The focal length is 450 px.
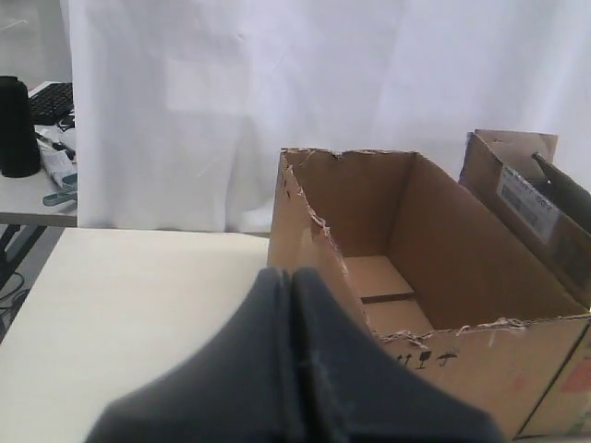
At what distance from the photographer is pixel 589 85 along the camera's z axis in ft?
2.17

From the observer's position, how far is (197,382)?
64 millimetres

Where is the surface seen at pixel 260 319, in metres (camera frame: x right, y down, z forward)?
(-0.006, 0.023, 0.087)

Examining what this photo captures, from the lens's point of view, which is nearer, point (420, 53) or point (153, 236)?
point (420, 53)

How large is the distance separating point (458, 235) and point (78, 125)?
0.54 meters

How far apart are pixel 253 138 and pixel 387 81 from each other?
20.9 centimetres

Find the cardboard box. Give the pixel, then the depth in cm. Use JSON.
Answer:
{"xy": [481, 360], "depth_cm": 38.1}

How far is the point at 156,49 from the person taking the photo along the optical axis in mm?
599

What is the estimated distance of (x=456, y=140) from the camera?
2.293 feet

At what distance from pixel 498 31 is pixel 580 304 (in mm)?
384

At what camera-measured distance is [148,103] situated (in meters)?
0.64

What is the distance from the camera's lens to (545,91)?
2.177 ft

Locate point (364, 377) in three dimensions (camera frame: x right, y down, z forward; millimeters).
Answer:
(11, 26, 69)

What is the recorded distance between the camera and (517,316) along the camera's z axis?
0.47 meters

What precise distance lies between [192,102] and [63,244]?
30.2 centimetres

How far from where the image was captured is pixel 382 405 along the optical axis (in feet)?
0.19

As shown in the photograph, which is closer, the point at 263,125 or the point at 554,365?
the point at 554,365

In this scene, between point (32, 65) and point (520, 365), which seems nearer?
point (520, 365)

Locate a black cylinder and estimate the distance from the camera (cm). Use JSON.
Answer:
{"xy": [18, 130], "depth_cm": 83.4}
